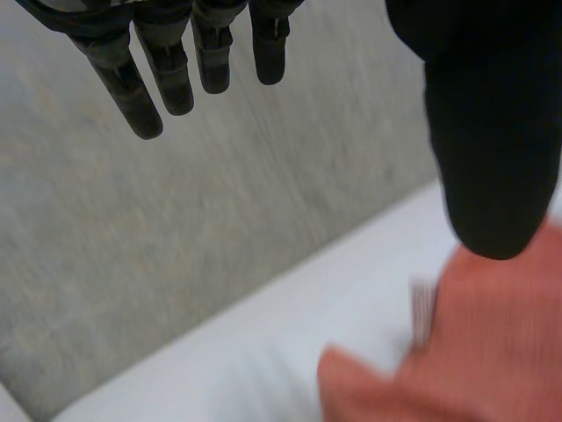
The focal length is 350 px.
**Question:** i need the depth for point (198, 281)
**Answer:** About 62.1 centimeters.

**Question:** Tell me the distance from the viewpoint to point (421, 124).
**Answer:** About 75.2 centimeters.

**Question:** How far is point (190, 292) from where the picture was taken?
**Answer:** About 61.8 centimeters.

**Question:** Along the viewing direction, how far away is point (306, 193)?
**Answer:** About 67.5 centimeters.

